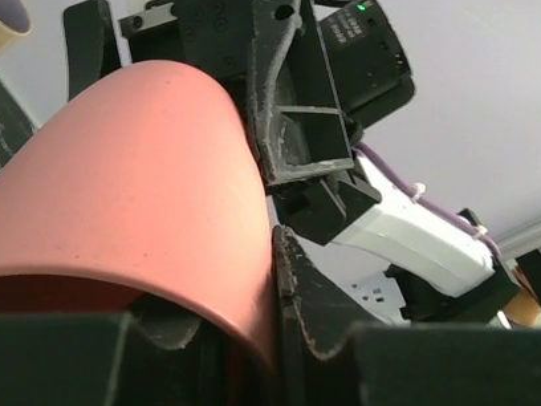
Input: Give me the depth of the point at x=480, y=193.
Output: 78.1 centimeters
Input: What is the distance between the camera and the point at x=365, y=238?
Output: 39.4 centimeters
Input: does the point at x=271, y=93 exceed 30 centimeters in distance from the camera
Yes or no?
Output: no
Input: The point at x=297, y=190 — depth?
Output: 31.9 centimeters
